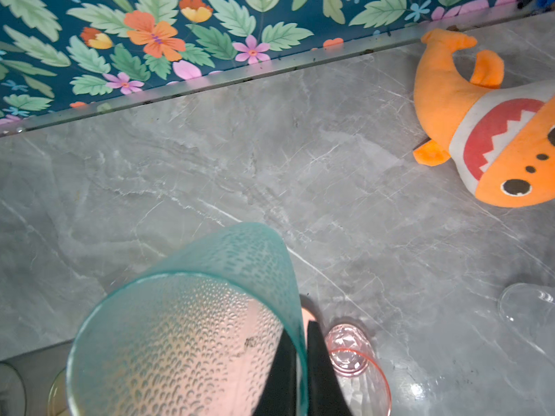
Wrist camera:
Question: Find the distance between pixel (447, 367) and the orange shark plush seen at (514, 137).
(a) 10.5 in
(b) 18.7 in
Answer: a

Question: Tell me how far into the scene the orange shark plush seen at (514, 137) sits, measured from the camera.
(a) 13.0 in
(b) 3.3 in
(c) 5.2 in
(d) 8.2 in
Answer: d

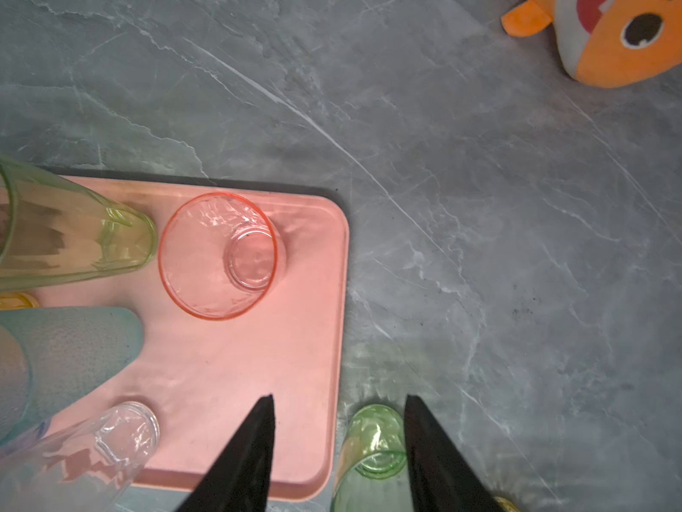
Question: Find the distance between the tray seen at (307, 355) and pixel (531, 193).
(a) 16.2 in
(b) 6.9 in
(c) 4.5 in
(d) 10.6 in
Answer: d

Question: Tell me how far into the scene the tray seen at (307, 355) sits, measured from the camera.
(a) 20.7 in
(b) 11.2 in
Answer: b

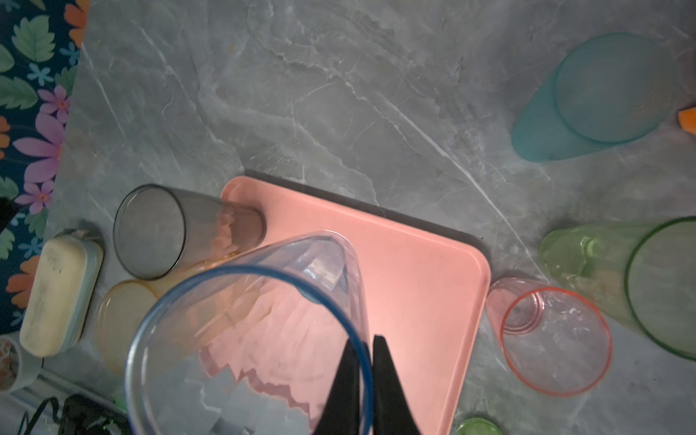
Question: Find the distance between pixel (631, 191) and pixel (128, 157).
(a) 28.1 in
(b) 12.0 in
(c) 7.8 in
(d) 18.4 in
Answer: a

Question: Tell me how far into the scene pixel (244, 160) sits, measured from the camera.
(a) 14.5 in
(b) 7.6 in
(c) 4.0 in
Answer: a

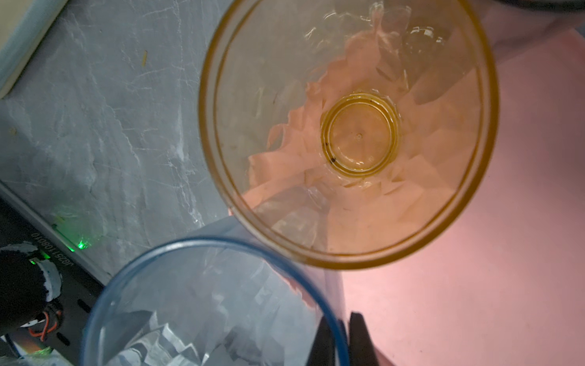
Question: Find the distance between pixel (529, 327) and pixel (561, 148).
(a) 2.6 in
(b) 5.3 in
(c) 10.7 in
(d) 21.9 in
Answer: b

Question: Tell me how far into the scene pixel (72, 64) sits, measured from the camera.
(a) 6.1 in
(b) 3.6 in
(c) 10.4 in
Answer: c

